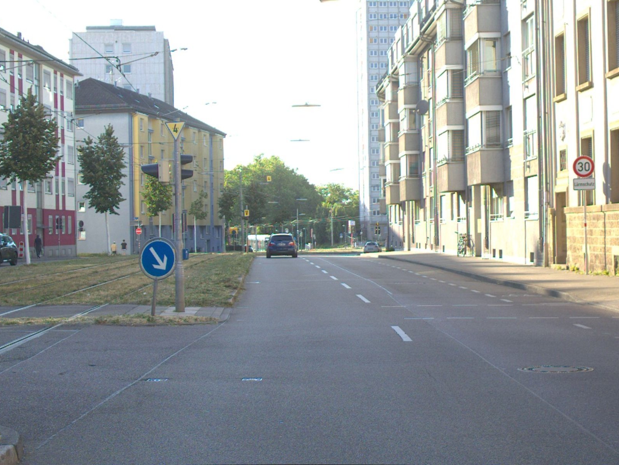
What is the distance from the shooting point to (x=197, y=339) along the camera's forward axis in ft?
58.8

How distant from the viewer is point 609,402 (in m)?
11.4

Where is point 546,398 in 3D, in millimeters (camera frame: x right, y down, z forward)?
(2075, 1443, 11628)

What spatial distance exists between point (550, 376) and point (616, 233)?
75.0 feet

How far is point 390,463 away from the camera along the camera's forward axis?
853 centimetres

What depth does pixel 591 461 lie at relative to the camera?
862cm

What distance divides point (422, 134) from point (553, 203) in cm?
3605

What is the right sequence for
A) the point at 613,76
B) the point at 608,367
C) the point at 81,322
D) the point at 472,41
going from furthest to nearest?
the point at 472,41 > the point at 613,76 > the point at 81,322 > the point at 608,367

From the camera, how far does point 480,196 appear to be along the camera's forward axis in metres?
59.3

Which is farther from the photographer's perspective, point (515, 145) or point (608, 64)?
point (515, 145)

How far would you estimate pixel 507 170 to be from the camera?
5032 cm

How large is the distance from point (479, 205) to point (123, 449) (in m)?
51.2

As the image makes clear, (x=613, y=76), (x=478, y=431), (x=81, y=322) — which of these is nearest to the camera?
(x=478, y=431)

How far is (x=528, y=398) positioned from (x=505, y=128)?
39415 mm

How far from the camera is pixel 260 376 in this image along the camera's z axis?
13.3m

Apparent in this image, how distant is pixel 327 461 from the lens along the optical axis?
335 inches

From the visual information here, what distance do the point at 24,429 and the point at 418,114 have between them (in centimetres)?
7028

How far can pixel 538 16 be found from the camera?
45.4 metres

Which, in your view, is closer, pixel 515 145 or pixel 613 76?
pixel 613 76

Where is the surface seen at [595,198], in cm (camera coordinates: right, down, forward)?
(824, -96, 3821)

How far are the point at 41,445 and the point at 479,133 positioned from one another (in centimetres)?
5169

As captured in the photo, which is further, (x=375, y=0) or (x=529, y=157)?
(x=529, y=157)

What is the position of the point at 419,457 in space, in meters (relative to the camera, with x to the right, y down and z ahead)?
(0.73, 1.47, 8.76)
